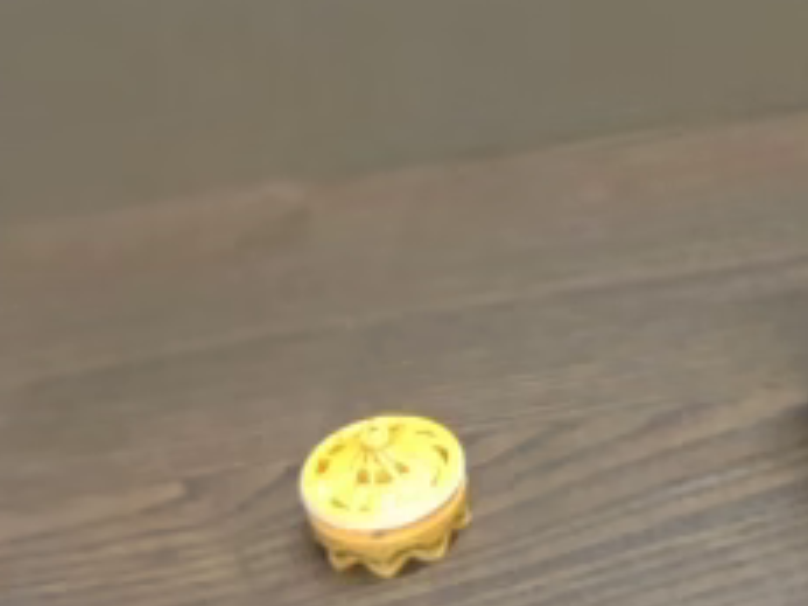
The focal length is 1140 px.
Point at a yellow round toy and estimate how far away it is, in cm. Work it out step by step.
Position in the image: (386, 474)
Edge pixels: (302, 497), (466, 497)
Size in pixels = 466 - 302 = 164 px
Actual size: about 4.9 cm
Distance = focal length * actual size / size in pixels = 1140 * 4.9 / 164 = 34.1 cm
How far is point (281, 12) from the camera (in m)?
0.558
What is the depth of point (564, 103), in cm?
60.6
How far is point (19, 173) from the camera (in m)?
0.575
